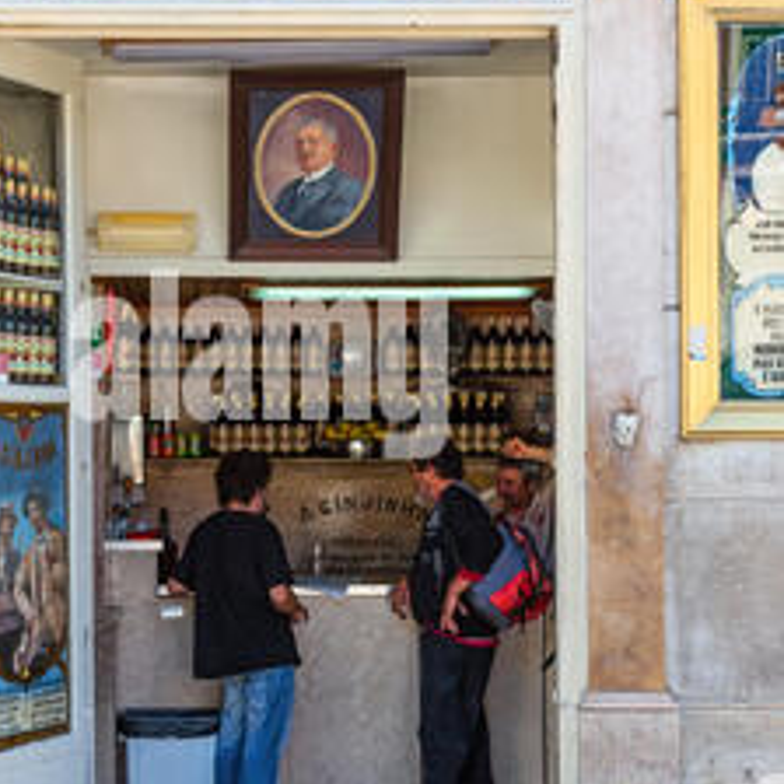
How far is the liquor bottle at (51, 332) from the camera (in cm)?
794.9
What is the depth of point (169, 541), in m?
9.887
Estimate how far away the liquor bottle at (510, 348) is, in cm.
1122.7
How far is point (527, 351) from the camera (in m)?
11.227
